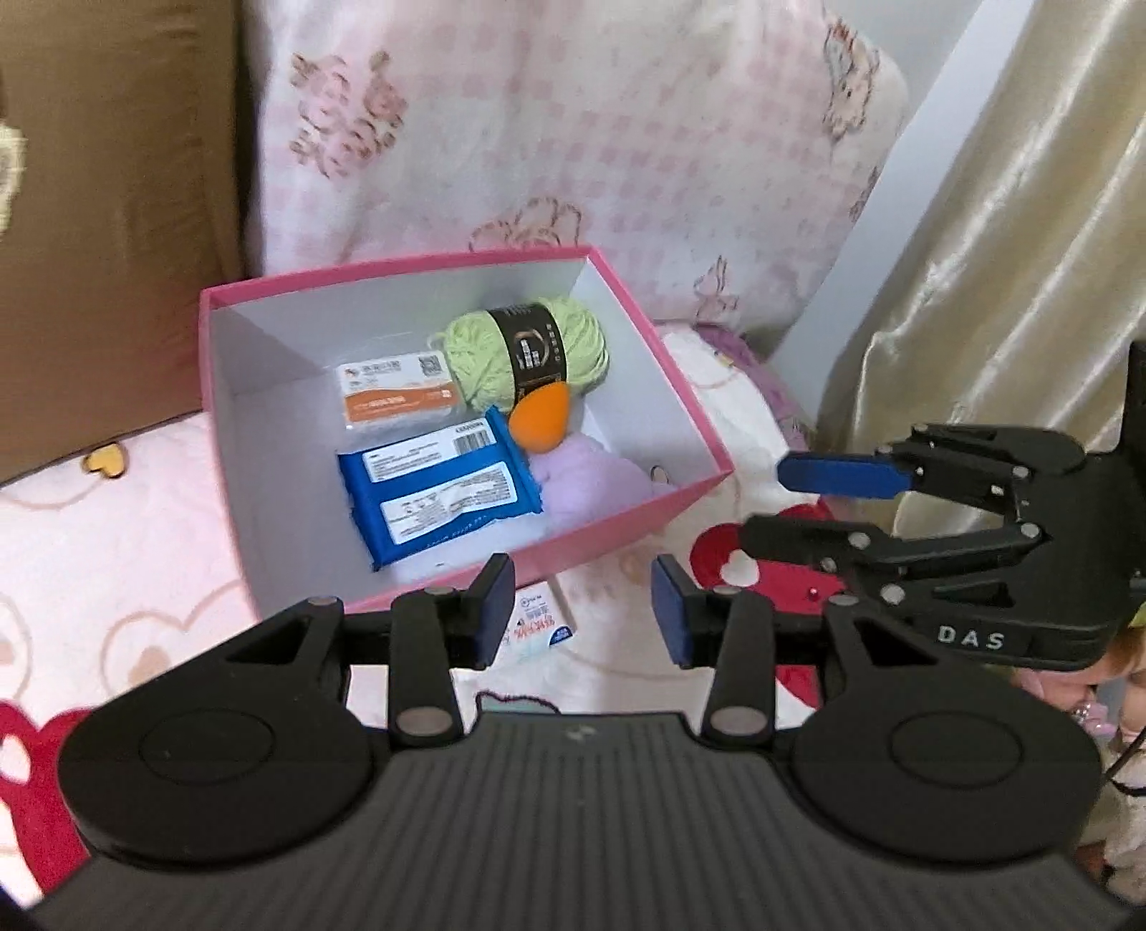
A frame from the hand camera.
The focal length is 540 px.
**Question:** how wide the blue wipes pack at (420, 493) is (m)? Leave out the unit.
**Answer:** 0.072

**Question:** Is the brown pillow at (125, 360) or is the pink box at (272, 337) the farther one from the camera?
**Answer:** pink box

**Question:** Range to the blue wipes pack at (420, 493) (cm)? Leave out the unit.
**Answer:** 34.2

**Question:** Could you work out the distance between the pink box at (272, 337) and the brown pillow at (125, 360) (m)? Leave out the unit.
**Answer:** 0.105

